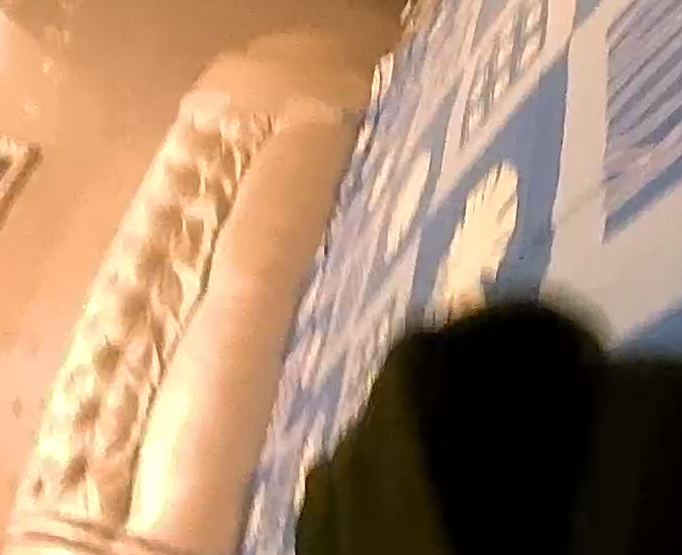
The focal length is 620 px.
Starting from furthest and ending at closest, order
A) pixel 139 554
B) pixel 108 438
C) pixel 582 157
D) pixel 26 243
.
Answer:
pixel 26 243, pixel 108 438, pixel 139 554, pixel 582 157

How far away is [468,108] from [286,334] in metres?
0.969

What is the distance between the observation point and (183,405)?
4.365 ft

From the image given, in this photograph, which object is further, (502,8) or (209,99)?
(209,99)

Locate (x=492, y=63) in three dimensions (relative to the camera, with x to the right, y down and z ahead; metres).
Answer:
(0.123, -0.197, 0.531)

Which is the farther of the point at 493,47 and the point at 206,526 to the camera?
the point at 206,526

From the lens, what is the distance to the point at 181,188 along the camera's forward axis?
169.0 cm

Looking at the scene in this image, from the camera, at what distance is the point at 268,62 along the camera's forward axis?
1886 mm

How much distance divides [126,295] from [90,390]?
0.254m

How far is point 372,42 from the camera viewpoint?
80.51 inches

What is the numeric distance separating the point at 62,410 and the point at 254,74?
1.088 meters

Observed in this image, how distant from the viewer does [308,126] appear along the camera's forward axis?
174.5cm

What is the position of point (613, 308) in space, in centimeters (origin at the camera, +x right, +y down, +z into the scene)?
(8.6, 0.8, 18.5)

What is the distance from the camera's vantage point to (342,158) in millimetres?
1704

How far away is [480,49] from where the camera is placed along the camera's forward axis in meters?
0.626

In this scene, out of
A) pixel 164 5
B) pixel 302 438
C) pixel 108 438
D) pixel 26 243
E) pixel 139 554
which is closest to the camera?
pixel 302 438

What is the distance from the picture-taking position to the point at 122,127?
201.0cm

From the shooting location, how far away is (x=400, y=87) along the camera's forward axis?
1.350m

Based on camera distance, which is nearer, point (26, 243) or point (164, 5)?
point (26, 243)

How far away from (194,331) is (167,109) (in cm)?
97.8

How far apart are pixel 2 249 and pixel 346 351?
151.1 cm

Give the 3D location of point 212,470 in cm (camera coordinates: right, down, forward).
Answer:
(-28.2, 38.3, 125.4)

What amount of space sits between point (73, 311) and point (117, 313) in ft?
0.980
